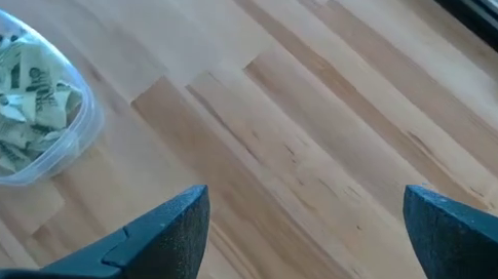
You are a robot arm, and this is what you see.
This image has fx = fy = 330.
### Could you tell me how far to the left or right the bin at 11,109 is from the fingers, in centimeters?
Close to 20.3 cm left.

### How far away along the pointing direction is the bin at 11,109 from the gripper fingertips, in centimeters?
The bin at 11,109: 13.2 cm.

